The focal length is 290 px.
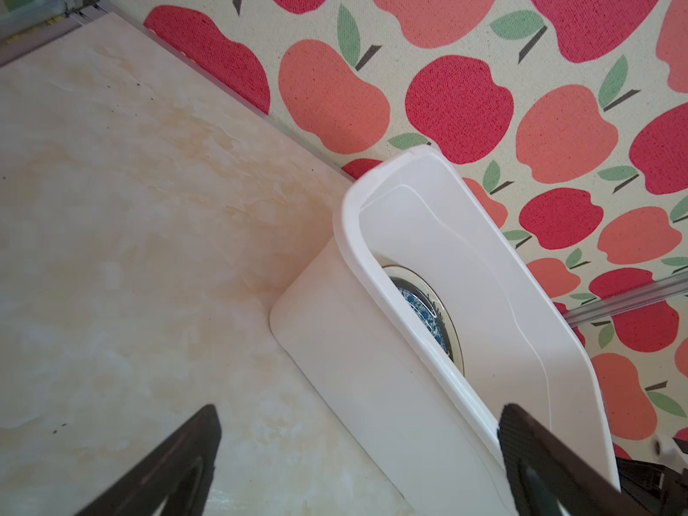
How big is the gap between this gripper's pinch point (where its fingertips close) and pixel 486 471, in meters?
0.181

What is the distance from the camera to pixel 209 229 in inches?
12.60

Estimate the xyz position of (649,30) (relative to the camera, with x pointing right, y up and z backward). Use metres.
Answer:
(0.403, 0.280, -0.349)

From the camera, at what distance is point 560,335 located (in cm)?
34.6

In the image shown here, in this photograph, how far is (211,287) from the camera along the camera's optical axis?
296mm

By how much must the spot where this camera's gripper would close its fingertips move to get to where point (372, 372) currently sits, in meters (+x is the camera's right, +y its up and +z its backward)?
(0.017, -0.037, -0.138)

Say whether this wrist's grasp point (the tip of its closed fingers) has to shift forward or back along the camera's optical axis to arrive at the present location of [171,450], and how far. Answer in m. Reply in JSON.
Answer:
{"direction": "back", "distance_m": 0.019}

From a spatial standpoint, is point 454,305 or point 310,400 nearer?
point 310,400

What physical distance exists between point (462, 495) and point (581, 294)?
76.4 centimetres

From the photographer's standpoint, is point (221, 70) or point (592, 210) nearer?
point (221, 70)

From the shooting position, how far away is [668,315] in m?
0.653

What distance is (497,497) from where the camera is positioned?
217 mm

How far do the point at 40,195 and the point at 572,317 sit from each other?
1094 mm

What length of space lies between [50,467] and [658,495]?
0.595m

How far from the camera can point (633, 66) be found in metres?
0.379

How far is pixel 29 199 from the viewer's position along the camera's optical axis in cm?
24.4

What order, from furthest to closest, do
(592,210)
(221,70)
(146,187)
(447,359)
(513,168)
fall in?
(592,210)
(513,168)
(221,70)
(146,187)
(447,359)

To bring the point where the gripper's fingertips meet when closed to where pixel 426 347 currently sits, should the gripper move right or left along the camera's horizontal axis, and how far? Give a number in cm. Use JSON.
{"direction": "right", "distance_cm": 4.5}

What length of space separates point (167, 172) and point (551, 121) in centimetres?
55.6

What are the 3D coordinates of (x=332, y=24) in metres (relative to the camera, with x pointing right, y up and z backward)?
(-0.015, 0.296, -0.387)

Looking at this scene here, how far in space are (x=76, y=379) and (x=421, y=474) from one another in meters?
0.285

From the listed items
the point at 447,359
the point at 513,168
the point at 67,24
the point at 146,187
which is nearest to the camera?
the point at 447,359

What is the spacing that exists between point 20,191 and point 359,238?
274 millimetres

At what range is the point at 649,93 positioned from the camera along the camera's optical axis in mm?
401

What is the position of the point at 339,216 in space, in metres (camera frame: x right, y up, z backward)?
(-0.002, 0.024, -0.178)

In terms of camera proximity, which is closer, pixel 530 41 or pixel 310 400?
pixel 310 400

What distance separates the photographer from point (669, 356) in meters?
0.626
